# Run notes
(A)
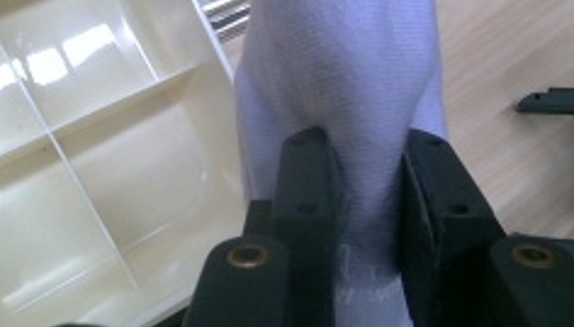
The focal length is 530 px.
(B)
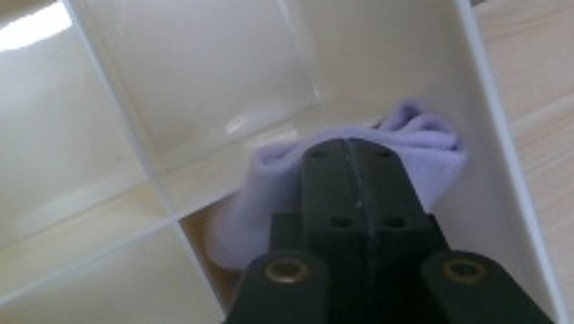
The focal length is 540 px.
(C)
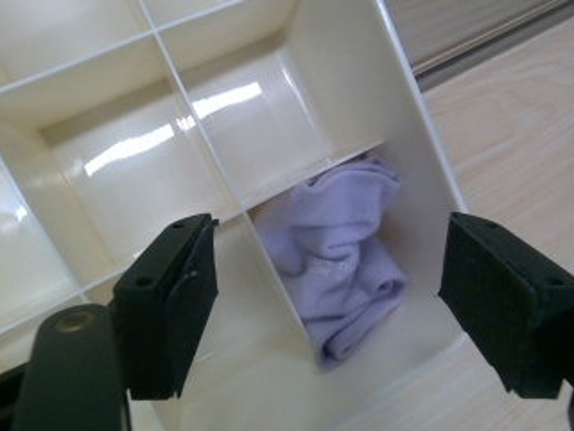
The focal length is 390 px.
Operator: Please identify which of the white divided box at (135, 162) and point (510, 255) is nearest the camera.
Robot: point (510, 255)
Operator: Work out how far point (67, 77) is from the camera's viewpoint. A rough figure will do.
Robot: 0.12 m
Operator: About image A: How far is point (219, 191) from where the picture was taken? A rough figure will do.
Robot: 0.25 m
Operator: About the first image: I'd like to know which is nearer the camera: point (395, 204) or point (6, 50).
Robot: point (395, 204)
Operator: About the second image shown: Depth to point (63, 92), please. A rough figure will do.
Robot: 0.14 m
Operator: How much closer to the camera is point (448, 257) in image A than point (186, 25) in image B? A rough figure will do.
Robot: 0.07 m
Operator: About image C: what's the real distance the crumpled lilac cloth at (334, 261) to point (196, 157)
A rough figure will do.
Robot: 0.08 m
